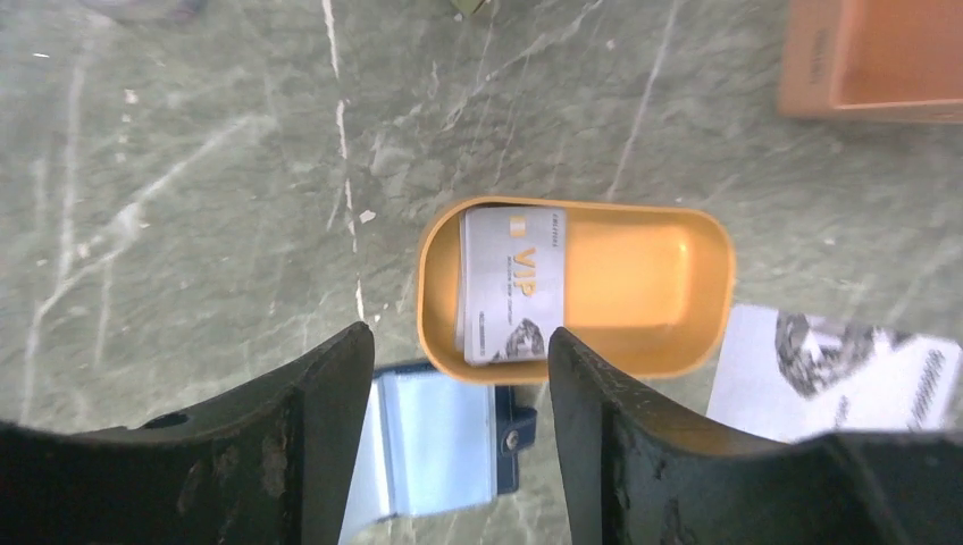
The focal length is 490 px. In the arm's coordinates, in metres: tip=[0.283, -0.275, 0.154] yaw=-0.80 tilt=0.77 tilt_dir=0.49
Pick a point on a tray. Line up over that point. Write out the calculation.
Tray: pixel (650, 258)
Going straight down, the gripper lands at: (414, 276)
Offset right in the image ≈ 0.160 m
Offset up in the image ≈ 0.002 m
Image right, in the arm's axes = (cos(yaw), sin(yaw)) = (cos(-0.80), sin(-0.80)) = (0.697, -0.717)
Image up, in the arm's axes = (-sin(yaw), cos(yaw)) = (0.717, 0.697)
Move = offset right · image right + offset up · image up = 0.160 · (0.697, -0.717) + 0.002 · (0.717, 0.697) = (0.113, -0.113) m
New position = tip + move = (0.283, -0.275) + (0.113, -0.113) = (0.396, -0.388) m
Length of the move = √(0.113² + (-0.113)²) = 0.160 m
Already lined up (within 0.02 m)? 0.160 ≥ 0.02, so no
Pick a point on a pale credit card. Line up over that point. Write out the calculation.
Pale credit card: pixel (512, 256)
Going straight down, the gripper lands at: (414, 276)
Offset right in the image ≈ 0.055 m
Offset up in the image ≈ 0.009 m
Image right, in the arm's axes = (cos(yaw), sin(yaw)) = (cos(-0.80), sin(-0.80)) = (0.697, -0.717)
Image up, in the arm's axes = (-sin(yaw), cos(yaw)) = (0.717, 0.697)
Move = offset right · image right + offset up · image up = 0.055 · (0.697, -0.717) + 0.009 · (0.717, 0.697) = (0.045, -0.033) m
New position = tip + move = (0.283, -0.275) + (0.045, -0.033) = (0.328, -0.308) m
Length of the move = √(0.045² + (-0.033)²) = 0.056 m
Already lined up (within 0.02 m)? 0.056 ≥ 0.02, so no
